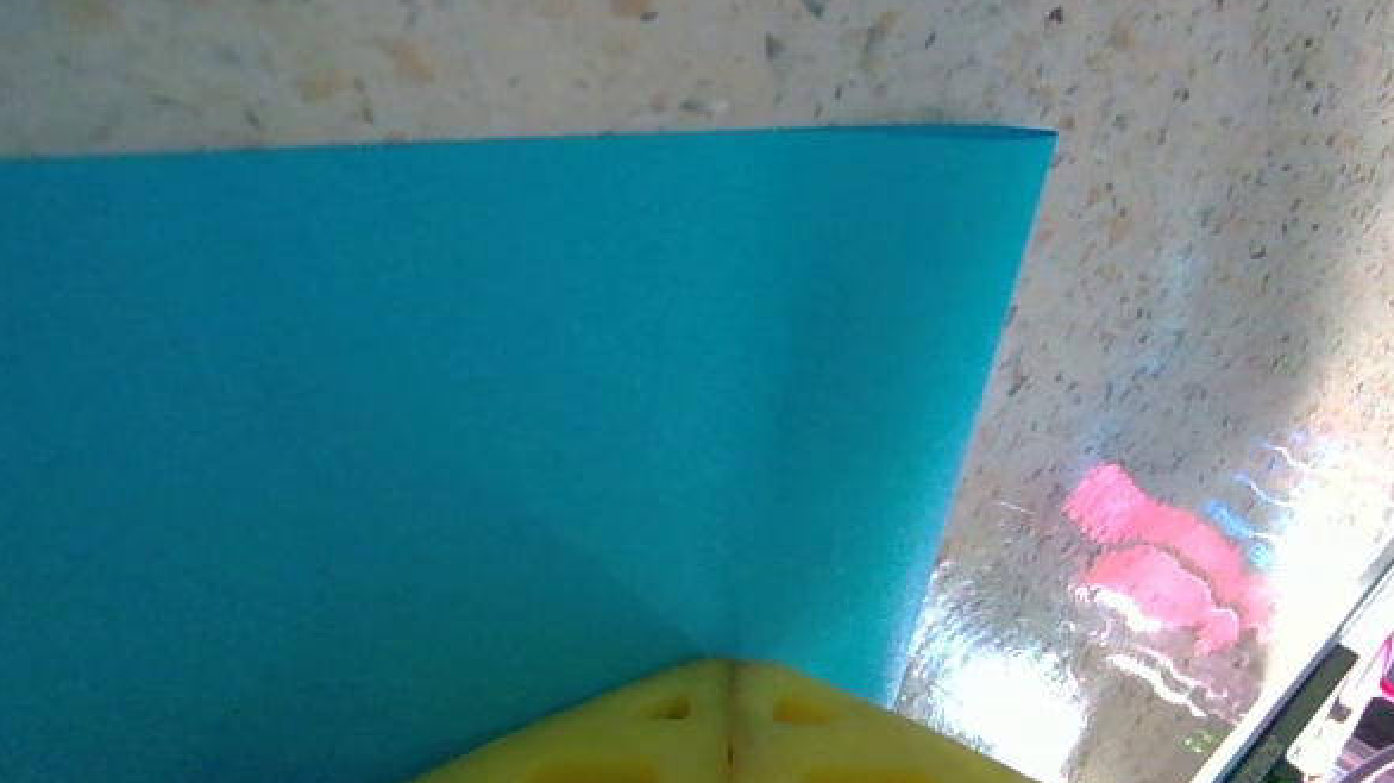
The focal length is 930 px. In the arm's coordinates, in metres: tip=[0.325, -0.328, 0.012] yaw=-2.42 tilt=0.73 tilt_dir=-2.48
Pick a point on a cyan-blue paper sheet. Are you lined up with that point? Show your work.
Cyan-blue paper sheet: pixel (365, 455)
Spot straight below the gripper: (719, 704)
Error right in the picture ≈ -0.028 m
Error up in the picture ≈ 0.044 m
Picture right, in the arm's axes = (cos(yaw), sin(yaw)) = (cos(-2.42), sin(-2.42)) = (-0.751, -0.661)
Picture up, in the arm's axes = (-sin(yaw), cos(yaw)) = (0.661, -0.751)
Move = error right * picture right + error up * picture up = -0.028 * (-0.751, -0.661) + 0.044 * (0.661, -0.751) = (0.050, -0.015) m
Goal = tip + move = (0.325, -0.328) + (0.050, -0.015) = (0.375, -0.343) m
Length of the move = sqrt(0.050^2 + (-0.015)^2) = 0.052 m
Lined up (within 0.02 m)? 0.052 >= 0.02, so no
